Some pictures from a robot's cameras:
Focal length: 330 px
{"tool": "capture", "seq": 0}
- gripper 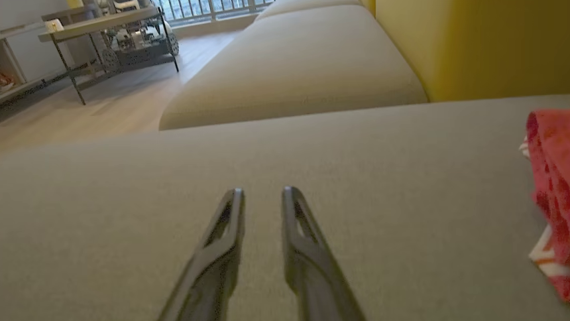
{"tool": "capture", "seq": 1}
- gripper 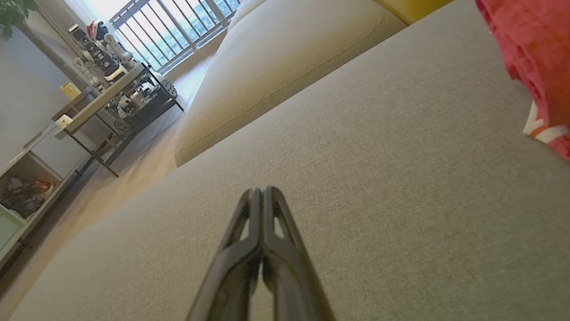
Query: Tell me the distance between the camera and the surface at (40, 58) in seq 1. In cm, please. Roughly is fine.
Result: 309 cm.
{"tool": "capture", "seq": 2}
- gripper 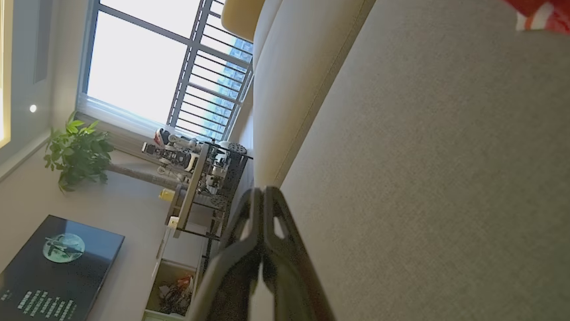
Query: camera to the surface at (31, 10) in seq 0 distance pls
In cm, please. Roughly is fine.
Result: 258 cm.
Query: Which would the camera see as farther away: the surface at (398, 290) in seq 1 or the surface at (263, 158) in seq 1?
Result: The surface at (263, 158) in seq 1.
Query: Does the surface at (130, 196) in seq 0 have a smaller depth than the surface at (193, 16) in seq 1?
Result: Yes.
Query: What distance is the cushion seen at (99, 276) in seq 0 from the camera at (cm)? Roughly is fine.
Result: 24 cm.
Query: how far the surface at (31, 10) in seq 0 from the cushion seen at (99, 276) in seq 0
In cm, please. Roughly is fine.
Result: 342 cm.
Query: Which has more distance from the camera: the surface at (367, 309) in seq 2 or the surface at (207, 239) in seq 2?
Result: The surface at (207, 239) in seq 2.
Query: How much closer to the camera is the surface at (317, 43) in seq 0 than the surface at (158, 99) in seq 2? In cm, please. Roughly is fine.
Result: 318 cm.
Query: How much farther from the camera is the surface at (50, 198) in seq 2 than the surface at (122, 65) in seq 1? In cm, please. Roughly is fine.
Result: 41 cm.
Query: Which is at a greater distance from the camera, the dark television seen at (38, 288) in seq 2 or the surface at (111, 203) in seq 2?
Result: The surface at (111, 203) in seq 2.
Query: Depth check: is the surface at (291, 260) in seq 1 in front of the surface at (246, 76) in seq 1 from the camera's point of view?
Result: Yes.
